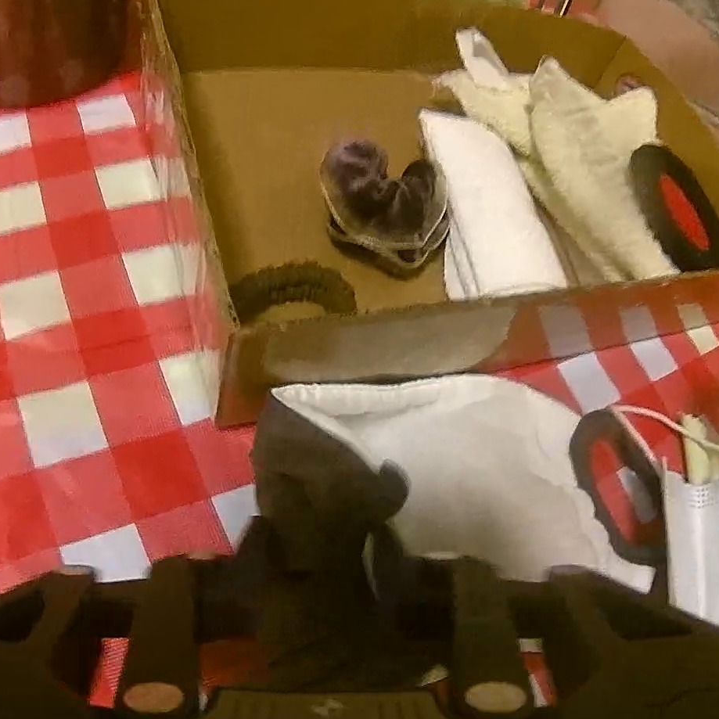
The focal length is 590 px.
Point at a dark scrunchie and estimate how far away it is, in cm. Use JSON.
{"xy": [388, 207], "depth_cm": 22.2}
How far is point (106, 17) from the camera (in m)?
0.24
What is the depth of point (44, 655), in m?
0.06
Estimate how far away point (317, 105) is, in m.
0.29
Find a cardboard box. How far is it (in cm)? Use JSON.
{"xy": [718, 157], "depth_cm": 29.0}
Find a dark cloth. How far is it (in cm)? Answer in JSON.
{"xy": [318, 481], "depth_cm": 16.7}
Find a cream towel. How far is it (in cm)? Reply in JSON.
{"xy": [584, 152], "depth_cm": 25.3}
